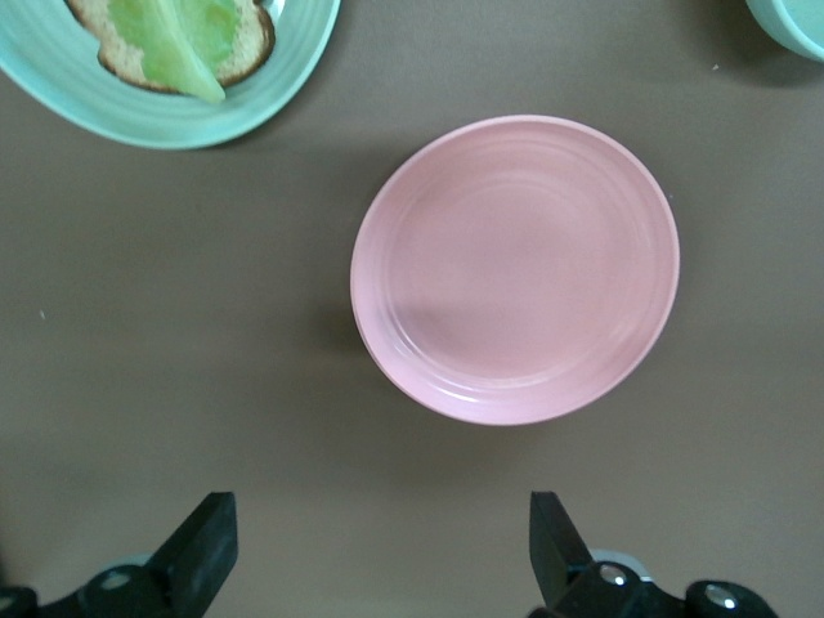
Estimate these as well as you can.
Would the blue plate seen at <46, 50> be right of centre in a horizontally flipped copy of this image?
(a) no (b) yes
(b) yes
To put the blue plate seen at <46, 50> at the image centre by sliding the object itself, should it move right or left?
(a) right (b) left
(a) right
